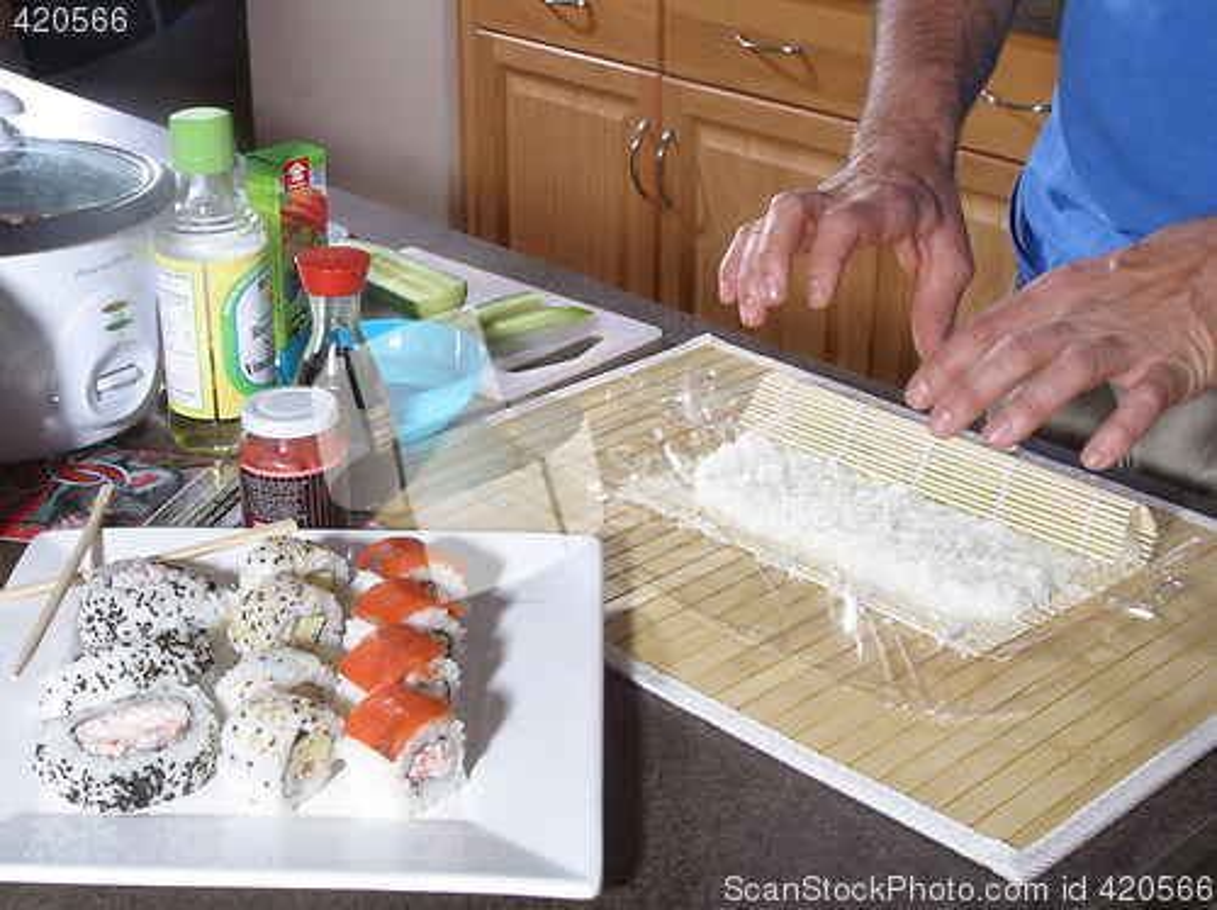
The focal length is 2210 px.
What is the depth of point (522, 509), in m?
1.199
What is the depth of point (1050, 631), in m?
1.097
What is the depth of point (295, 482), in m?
1.112
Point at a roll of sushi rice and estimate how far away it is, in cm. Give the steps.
Position in the image: (130, 750)
Edges: (35, 772), (217, 731)
Size in pixels = sqrt((217 - 35)^2 + (772 - 731)^2) = 187 px
Real size ≈ 8.1 cm
Distance = focal length * real size / size in pixels = 2210 * 8.1 / 187 = 95.7 cm
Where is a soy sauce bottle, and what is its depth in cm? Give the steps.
Position in the image: (349, 373)
Edges: (322, 246), (378, 507)
Size in pixels = sqrt((378 - 322)^2 + (507 - 246)^2) = 267 px
Real size ≈ 14.4 cm
Distance = focal length * real size / size in pixels = 2210 * 14.4 / 267 = 119.2 cm
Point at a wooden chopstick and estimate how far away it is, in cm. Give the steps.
Position in the image: (64, 580)
Edges: (15, 677), (113, 485)
Size in pixels = sqrt((113 - 15)^2 + (677 - 485)^2) = 216 px
Real size ≈ 10.7 cm
Distance = focal length * real size / size in pixels = 2210 * 10.7 / 216 = 109.5 cm
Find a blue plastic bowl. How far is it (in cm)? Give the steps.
Position in the image: (417, 371)
Edges: (288, 346), (478, 383)
Size in pixels = sqrt((478 - 288)^2 + (383 - 346)^2) = 194 px
Real size ≈ 11.4 cm
Distance = focal length * real size / size in pixels = 2210 * 11.4 / 194 = 129.9 cm
